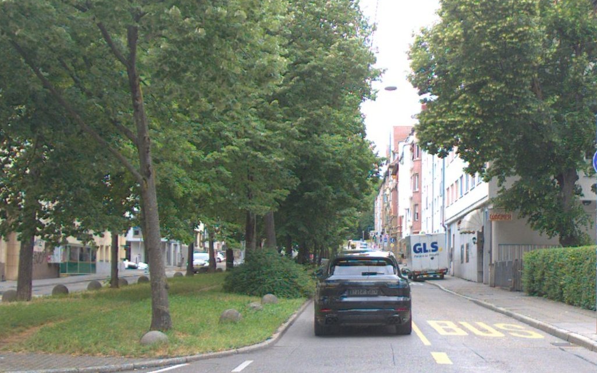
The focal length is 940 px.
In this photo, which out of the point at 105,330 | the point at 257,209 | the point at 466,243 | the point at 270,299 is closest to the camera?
the point at 105,330

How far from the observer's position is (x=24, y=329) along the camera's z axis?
1751 cm

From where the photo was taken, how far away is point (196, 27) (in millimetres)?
13222

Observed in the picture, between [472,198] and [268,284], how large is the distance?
2572cm

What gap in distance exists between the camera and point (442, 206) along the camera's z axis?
7550 centimetres

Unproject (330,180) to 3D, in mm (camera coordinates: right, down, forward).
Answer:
(1726, -310, 49887)

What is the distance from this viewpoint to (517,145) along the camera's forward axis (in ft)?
142

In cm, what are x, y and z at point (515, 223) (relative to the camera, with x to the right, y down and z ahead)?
(1130, 185, 4814)

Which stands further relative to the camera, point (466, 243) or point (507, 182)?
point (466, 243)

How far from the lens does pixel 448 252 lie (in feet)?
187

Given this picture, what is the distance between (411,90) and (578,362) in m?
24.7

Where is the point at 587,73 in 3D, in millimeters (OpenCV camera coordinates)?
(14328, -5426, 45864)

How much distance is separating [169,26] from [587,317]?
1400cm

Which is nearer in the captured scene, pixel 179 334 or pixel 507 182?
pixel 179 334

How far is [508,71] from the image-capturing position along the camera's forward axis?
120ft

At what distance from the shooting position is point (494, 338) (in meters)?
18.8

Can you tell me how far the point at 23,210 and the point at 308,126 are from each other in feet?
41.6

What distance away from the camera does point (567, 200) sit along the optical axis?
38.6 metres

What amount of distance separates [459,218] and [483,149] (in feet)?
70.3

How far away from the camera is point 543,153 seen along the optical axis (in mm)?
40639

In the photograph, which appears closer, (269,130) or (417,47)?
(269,130)

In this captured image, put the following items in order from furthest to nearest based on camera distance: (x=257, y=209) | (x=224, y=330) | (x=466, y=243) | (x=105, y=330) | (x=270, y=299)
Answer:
1. (x=466, y=243)
2. (x=257, y=209)
3. (x=270, y=299)
4. (x=224, y=330)
5. (x=105, y=330)

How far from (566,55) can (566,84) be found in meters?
1.60
